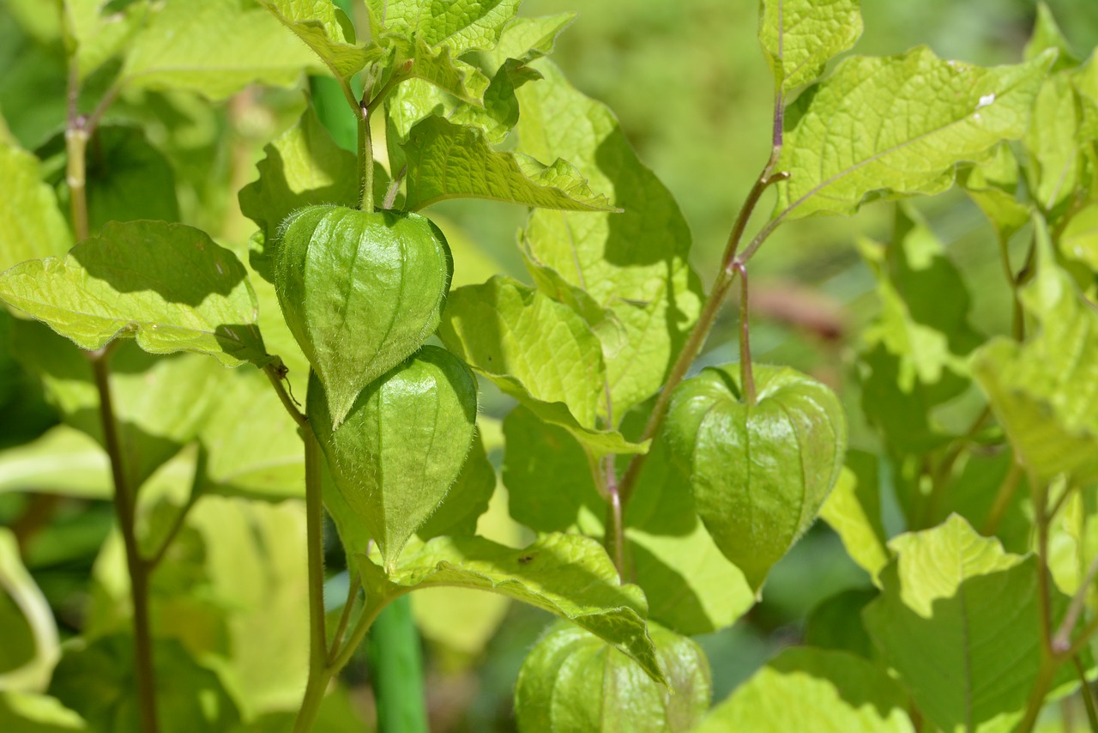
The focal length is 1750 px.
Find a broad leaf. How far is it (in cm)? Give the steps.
Location: (615, 241)
Edges: (542, 59), (661, 383)
Size in pixels = √((661 - 542)² + (383 - 59)²) = 345 px
Actual size ≈ 8.4 cm
Distance from the camera = focal length × actual size / size in pixels = 1750 × 8.4 / 345 = 42.6 cm
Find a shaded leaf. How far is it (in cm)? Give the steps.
Location: (533, 583)
Edges: (359, 556), (645, 608)
Size in pixels = √((645 - 359)² + (608 - 556)²) = 291 px
Actual size ≈ 6.2 cm
Distance from the camera = focal length × actual size / size in pixels = 1750 × 6.2 / 291 = 37.3 cm
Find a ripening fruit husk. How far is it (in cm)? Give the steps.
Location: (757, 458)
Edges: (753, 366), (757, 590)
Size in pixels = √((757 - 753)² + (590 - 366)²) = 224 px
Actual size ≈ 5.0 cm
Distance from the camera = focal length × actual size / size in pixels = 1750 × 5.0 / 224 = 39.1 cm
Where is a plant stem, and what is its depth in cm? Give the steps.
Location: (745, 341)
Edges: (741, 263), (748, 406)
Size in pixels = √((748 - 741)² + (406 - 263)²) = 143 px
Actual size ≈ 3.3 cm
Distance from the camera = focal length × actual size / size in pixels = 1750 × 3.3 / 143 = 40.4 cm
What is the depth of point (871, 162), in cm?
40.5
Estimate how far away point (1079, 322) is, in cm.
33.8
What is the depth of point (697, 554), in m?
0.470
